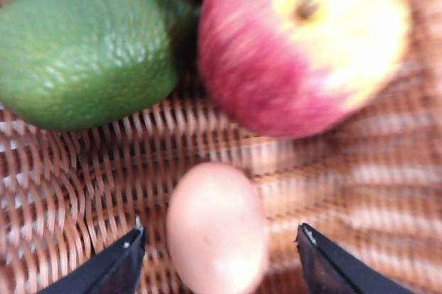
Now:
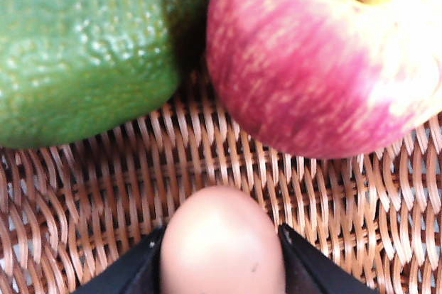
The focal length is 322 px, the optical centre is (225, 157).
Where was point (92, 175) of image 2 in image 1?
[106, 158]
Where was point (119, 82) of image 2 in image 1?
[133, 79]
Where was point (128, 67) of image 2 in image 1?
[141, 67]
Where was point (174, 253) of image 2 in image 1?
[173, 209]
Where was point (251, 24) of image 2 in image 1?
[226, 37]
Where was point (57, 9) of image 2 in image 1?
[93, 26]
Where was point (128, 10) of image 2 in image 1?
[141, 26]
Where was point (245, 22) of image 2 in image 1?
[222, 35]
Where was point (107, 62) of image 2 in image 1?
[126, 63]
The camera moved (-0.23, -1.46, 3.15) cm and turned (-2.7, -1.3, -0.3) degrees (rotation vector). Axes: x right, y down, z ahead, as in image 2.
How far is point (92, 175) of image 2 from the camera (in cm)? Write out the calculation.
In image 1: (106, 158)
Lens distortion: small
With the camera's turn undone = (106, 158) rotated by (2.7, 1.3, 0.3) degrees = (114, 142)
Parallax in y = 142 - 175 = -33 px
Pixels from centre = 142 - 157 = -15 px
Depth = (focal length · move down - pixels from centre · move ahead) / parallax = (322 · (-1.46) - (-15) · 3.15) / (-33) = (-470.12 - (-47.25)) / (-33) = -422.87 / (-33) = 12.8 cm
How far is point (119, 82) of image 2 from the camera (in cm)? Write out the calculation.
In image 1: (133, 79)
Lens distortion: small
With the camera's turn undone = (133, 79) rotated by (2.7, 1.3, 0.3) degrees = (140, 63)
Parallax in x = 140 - 119 = 21 px
Pixels from centre = 140 - 225 = -85 px
Depth = (focal length · move right - pixels from centre · move ahead) / parallax = (322 · (-0.23) - (-85) · 3.15) / 21 = (-74.06 - (-267.75)) / 21 = 193.69 / 21 = 9.2 cm
